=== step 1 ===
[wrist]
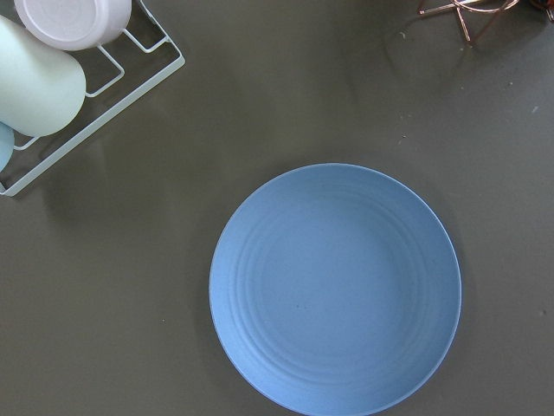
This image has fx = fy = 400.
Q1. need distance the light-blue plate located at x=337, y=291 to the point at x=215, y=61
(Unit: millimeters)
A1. 263

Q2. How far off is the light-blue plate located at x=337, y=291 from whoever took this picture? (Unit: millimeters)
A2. 385

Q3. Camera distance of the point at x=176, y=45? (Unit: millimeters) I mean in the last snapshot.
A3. 420

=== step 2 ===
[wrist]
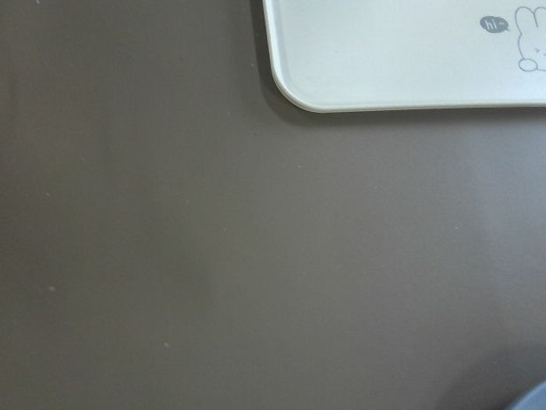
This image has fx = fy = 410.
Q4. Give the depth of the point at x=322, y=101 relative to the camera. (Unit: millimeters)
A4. 300

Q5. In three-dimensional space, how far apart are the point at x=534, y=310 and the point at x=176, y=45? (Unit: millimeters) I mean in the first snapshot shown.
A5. 440

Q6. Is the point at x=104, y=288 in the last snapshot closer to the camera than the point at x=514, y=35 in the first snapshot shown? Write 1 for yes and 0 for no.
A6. 1

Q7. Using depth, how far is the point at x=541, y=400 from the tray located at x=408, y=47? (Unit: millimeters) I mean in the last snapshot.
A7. 267

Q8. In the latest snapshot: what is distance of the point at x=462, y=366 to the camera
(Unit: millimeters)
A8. 282

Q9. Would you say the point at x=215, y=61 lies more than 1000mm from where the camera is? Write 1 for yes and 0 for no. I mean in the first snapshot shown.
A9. 0

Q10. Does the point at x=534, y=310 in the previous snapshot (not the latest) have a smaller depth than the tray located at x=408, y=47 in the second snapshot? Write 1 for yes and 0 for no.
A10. 0

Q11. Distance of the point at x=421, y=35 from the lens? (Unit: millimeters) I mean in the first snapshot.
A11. 412

